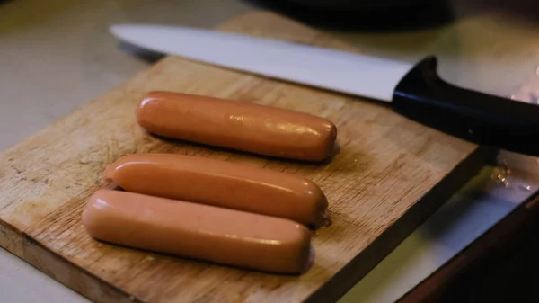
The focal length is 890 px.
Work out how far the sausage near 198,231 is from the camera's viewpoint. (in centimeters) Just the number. 46.0
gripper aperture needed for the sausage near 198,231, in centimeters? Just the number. 2.8
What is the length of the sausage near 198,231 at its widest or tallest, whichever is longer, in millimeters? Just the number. 120
